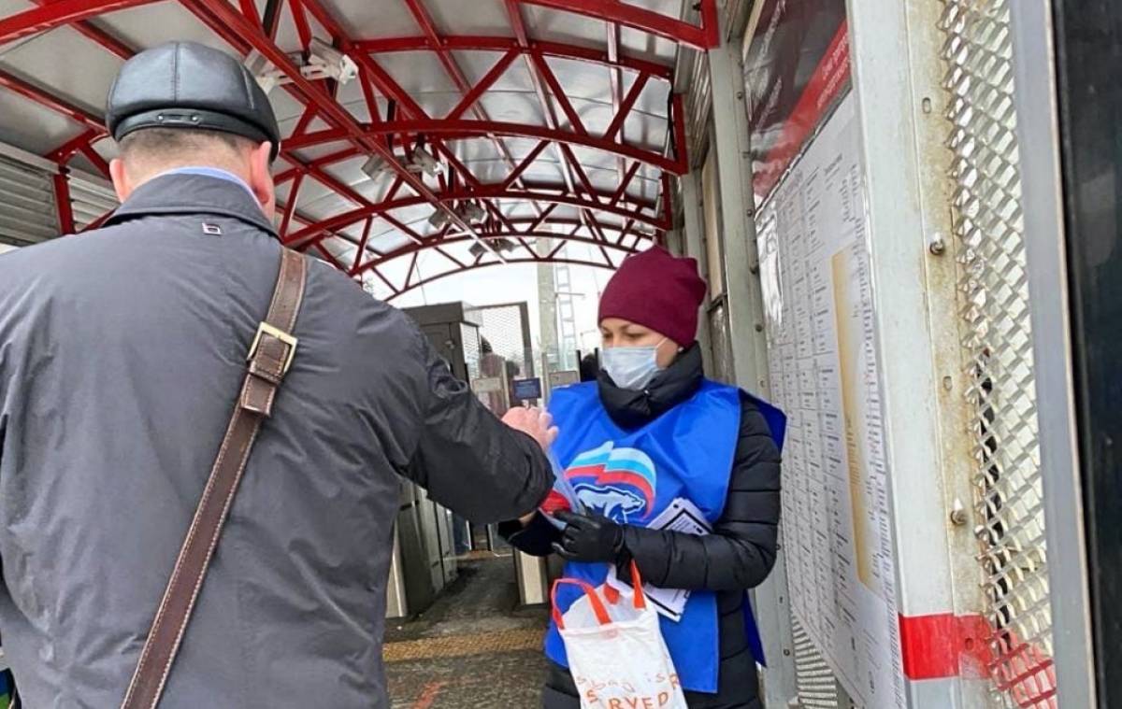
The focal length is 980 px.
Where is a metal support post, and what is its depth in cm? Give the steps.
Pixel: (740, 218)
Edges: (726, 43), (753, 389)
Apparent span = √((753 - 726)² + (389 - 43)²) = 347 px
Actual span ≈ 82.9 cm
Depth = focal length · actual span / apparent span = 980 · 82.9 / 347 = 234.1 cm
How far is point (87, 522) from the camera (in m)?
1.102
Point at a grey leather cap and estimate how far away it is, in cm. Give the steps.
Pixel: (189, 95)
Edges: (112, 87), (271, 106)
Apparent span = √((271 - 112)² + (106 - 87)²) = 160 px
Actual span ≈ 20.2 cm
Depth = focal length · actual span / apparent span = 980 · 20.2 / 160 = 123.7 cm
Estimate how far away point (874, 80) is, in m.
1.159
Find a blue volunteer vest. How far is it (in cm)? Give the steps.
Pixel: (651, 490)
Edges: (593, 383), (691, 690)
Apparent span = √((691 - 593)² + (690 - 383)²) = 322 px
Actual span ≈ 53.2 cm
Depth = focal length · actual span / apparent span = 980 · 53.2 / 322 = 161.9 cm
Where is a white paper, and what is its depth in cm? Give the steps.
Pixel: (672, 523)
Edges: (654, 608), (686, 500)
Apparent span = √((686 - 654)² + (608 - 500)²) = 113 px
Actual span ≈ 18.3 cm
Depth = focal length · actual span / apparent span = 980 · 18.3 / 113 = 158.7 cm
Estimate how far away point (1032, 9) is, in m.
0.858
